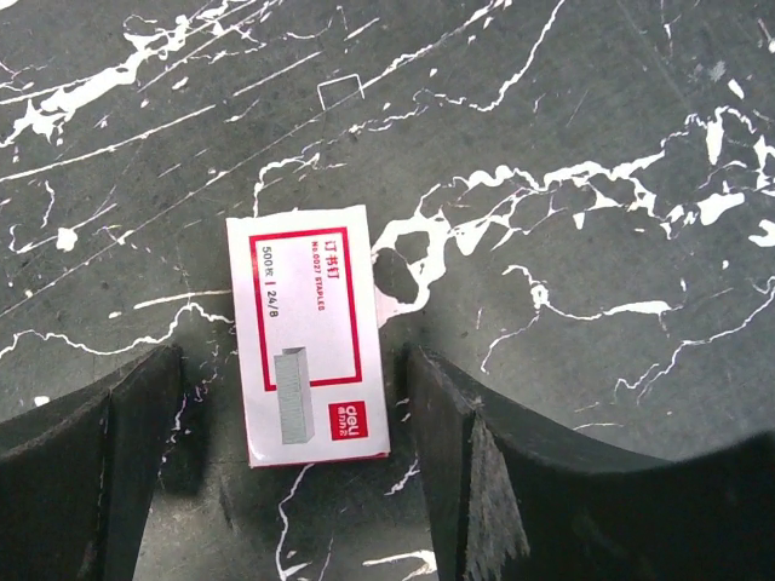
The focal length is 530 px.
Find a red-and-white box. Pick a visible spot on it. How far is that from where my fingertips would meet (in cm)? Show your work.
Where the fingertips would meet: at (289, 358), depth ≈ 14.9 cm
Red-and-white box: at (299, 251), depth ≈ 14.3 cm
Forward = object depth − fingertip depth = 14.3 − 14.9 = -0.6 cm
Right of the fingertips ≈ 0.3 cm
Down from the fingertips ≈ -3.0 cm
Distance = √(forward² + right² + down²) = √((-0.6)² + 0.3² + (-3.0)²) = 3.1 cm
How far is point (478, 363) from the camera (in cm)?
15.5
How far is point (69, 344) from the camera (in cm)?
15.4
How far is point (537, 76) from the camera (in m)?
0.155
